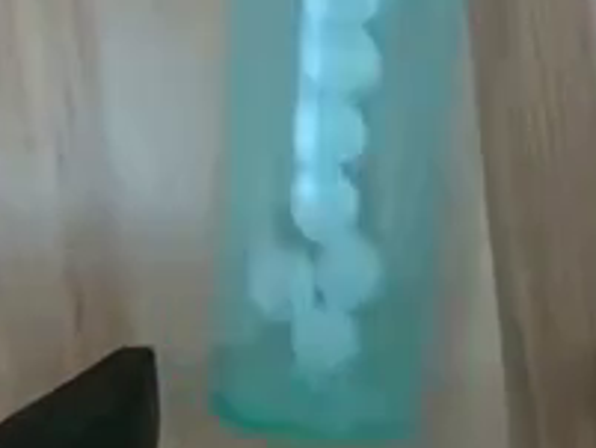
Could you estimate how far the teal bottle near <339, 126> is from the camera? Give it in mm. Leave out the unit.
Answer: 104
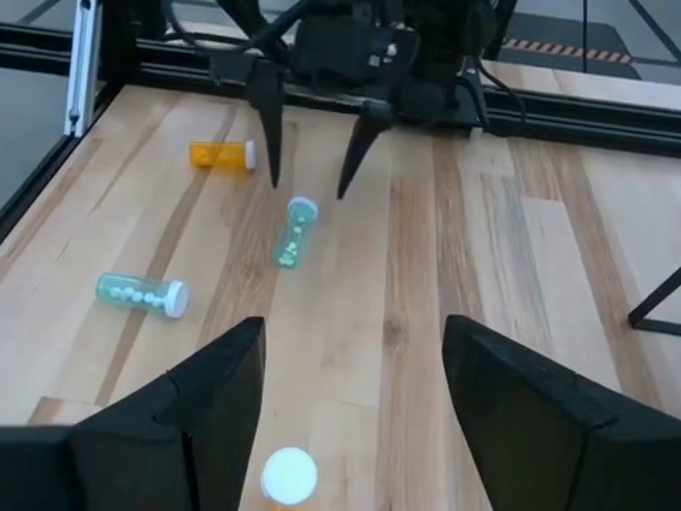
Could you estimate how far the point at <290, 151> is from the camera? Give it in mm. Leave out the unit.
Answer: 480
